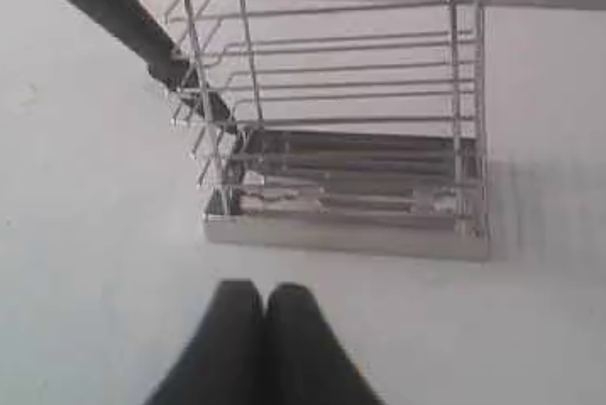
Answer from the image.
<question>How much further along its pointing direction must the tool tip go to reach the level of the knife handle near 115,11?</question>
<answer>The knife handle near 115,11 is 0.270 m ahead.</answer>
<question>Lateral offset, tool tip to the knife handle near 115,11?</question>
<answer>0.062 m to the left, roughly.</answer>
